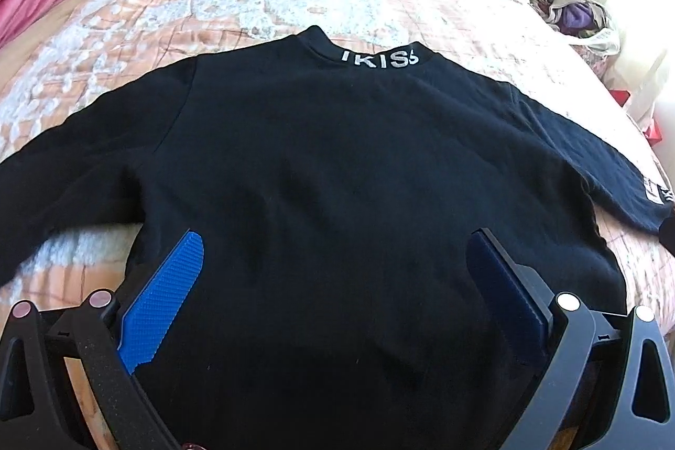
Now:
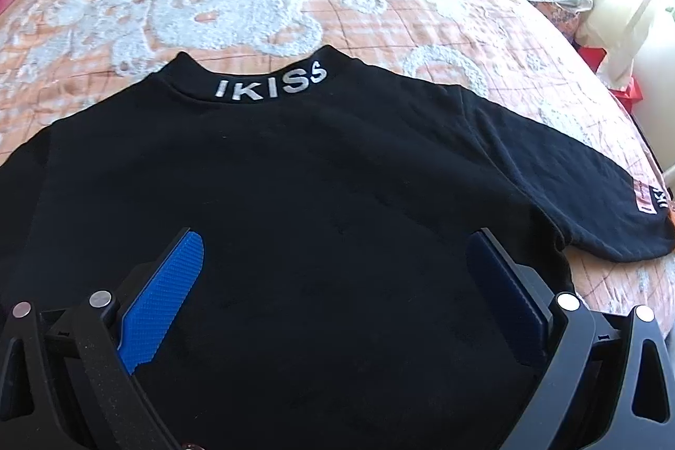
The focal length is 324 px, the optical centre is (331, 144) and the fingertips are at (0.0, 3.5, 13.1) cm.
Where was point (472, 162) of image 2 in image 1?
[520, 130]
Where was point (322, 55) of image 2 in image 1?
[414, 47]
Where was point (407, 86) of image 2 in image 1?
[473, 77]
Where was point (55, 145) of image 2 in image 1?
[202, 71]
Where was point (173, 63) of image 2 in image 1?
[308, 32]
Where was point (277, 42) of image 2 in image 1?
[376, 36]
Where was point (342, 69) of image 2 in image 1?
[429, 59]
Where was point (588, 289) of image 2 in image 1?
[609, 238]
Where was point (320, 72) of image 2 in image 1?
[414, 57]
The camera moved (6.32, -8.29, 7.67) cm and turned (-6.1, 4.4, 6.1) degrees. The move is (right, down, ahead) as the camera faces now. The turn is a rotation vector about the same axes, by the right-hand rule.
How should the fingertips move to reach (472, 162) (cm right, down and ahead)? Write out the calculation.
Match in image 1: (520, 130)
Lens distortion: too large to triangulate
Depth by eye ≈ 23.6 cm
Right of the camera ≈ 11.0 cm
Down from the camera ≈ 1.3 cm
From the fingertips = (right, down, depth) - fingertips = (11.0, 1.3, 23.6) - (0.0, 3.5, 13.1) = (11.0, -2.2, 10.5) cm
Between the fingers? no
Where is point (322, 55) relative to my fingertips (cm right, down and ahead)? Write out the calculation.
Match in image 1: (414, 47)
Lens distortion: too large to triangulate
Depth by eye ≈ 27.3 cm
Right of the camera ≈ -0.8 cm
Down from the camera ≈ -7.7 cm
From the fingertips = (right, down, depth) - fingertips = (-0.8, -7.7, 27.3) - (0.0, 3.5, 13.1) = (-0.8, -11.2, 14.2) cm
Between the fingers? no
